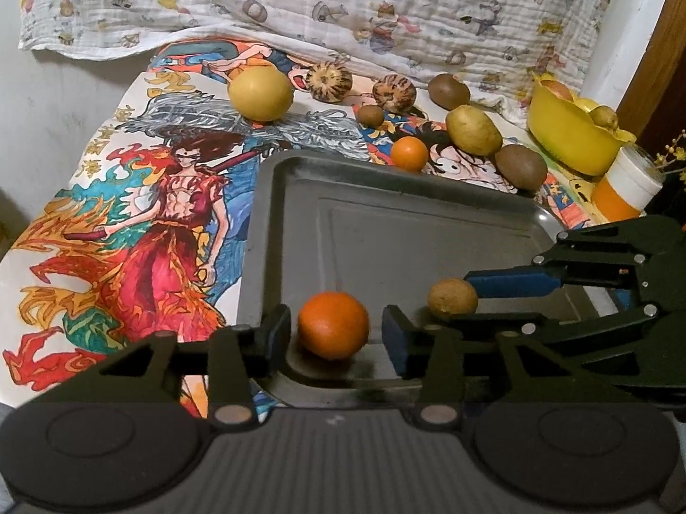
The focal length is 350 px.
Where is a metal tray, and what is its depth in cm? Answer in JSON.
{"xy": [285, 164], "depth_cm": 26.7}
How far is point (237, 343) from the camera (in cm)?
9.2
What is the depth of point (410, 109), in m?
0.447
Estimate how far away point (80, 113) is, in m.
0.488
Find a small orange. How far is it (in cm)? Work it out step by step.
Location: (409, 153)
Edges: (391, 149), (429, 159)
Size in the image = √((429 - 391)² + (159 - 149)²) = 39 px
Physical size ≈ 3.7 cm
Distance = focal length × physical size / size in the image = 350 × 3.7 / 39 = 33.2 cm
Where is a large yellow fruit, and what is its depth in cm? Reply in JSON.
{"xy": [260, 95], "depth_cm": 30.3}
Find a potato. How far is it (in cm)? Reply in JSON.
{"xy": [473, 130], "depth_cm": 36.5}
